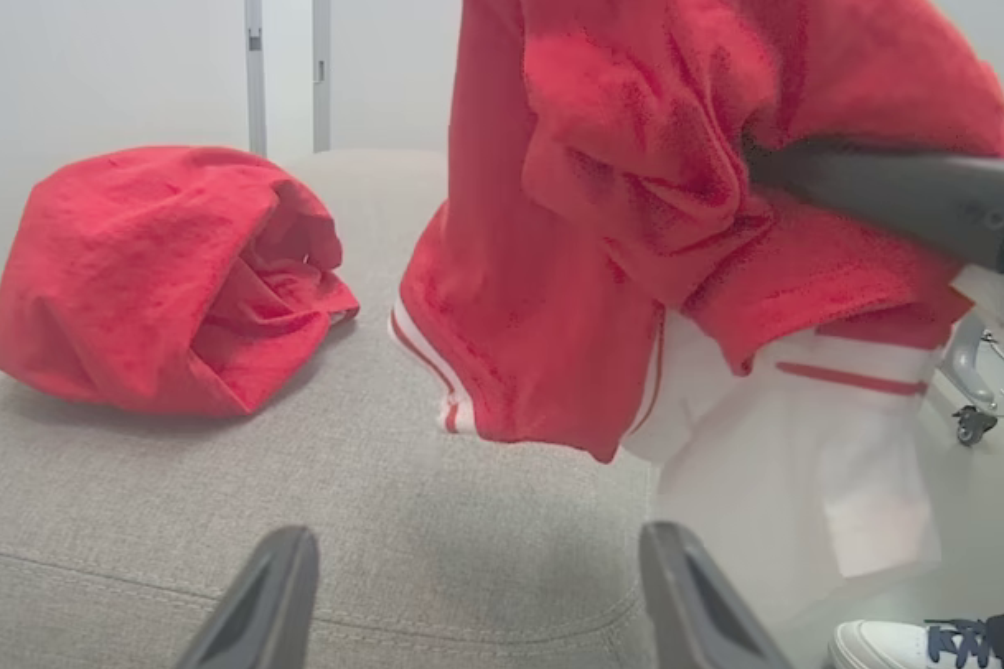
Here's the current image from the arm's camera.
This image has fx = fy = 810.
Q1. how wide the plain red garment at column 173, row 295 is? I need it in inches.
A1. 6.8 inches

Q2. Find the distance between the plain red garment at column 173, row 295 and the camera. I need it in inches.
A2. 14.1 inches

